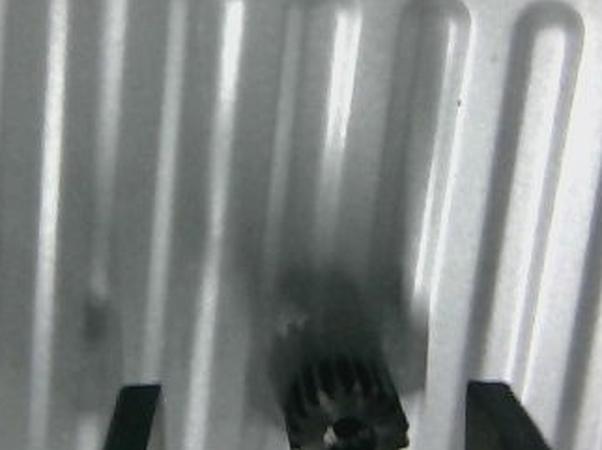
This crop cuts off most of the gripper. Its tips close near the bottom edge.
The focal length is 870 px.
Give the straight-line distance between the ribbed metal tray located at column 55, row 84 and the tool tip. 78 mm
